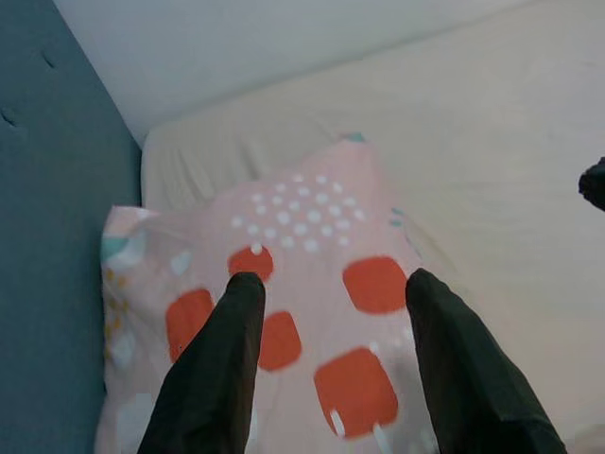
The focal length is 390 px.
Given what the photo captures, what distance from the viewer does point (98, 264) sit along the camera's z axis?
448mm

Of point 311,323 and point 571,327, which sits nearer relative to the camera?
point 311,323

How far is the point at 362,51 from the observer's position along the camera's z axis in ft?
3.101

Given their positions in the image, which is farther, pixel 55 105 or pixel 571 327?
pixel 55 105

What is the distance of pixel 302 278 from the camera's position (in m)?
0.327

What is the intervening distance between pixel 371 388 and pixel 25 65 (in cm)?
53.1

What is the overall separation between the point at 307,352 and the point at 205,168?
528 millimetres

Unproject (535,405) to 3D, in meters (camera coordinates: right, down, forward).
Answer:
(0.038, 0.029, 0.062)

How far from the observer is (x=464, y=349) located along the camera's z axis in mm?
72

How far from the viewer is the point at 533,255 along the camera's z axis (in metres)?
0.466

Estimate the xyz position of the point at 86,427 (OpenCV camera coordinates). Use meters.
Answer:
(-0.178, 0.164, 0.311)

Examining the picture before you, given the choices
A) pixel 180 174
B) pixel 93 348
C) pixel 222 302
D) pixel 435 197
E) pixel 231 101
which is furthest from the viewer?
pixel 231 101

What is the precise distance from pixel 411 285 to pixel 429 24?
3.419ft

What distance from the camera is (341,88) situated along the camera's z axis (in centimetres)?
83.9

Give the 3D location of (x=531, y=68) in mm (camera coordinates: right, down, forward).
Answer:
(459, -320, 770)

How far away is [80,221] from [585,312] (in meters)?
0.571

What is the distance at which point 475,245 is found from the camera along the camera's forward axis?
49.2 centimetres

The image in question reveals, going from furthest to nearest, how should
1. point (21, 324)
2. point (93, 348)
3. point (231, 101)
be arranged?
point (231, 101), point (93, 348), point (21, 324)

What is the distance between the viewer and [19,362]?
0.888ft

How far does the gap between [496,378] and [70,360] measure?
0.360 meters

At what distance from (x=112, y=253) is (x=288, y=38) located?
0.671 metres

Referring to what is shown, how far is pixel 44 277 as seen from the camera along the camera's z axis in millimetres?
338

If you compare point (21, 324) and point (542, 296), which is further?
point (542, 296)
